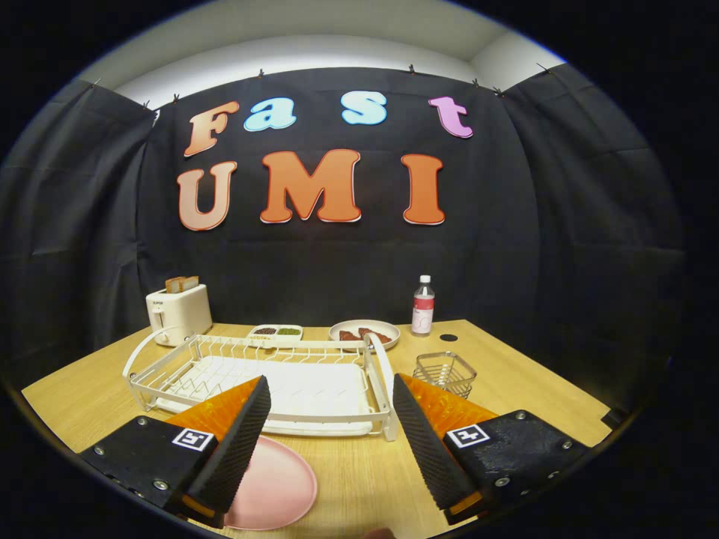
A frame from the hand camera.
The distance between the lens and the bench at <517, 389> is 34.8 cm.
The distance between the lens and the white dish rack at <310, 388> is 39.1 cm.
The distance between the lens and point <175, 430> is 5.3 cm.
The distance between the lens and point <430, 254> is 83.1 cm.
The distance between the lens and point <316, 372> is 45.0 cm.
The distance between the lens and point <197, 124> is 72.1 cm.
